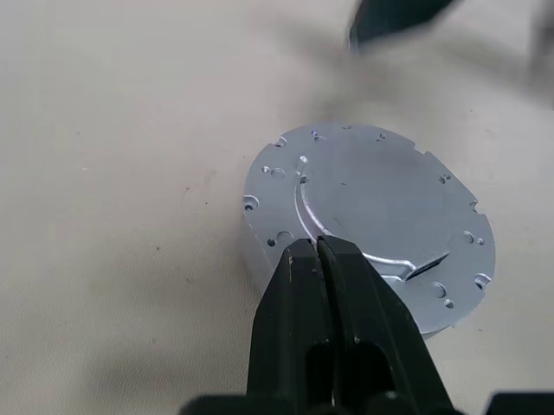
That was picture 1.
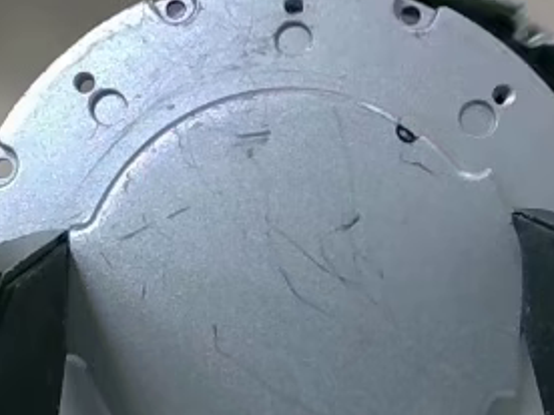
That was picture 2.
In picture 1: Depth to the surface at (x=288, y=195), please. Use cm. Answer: 13.1 centimetres from the camera.
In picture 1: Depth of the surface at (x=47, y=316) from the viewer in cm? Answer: It's roughly 11.8 centimetres from the lens.
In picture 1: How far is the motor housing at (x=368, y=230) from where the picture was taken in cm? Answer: Depth: 12.4 centimetres.
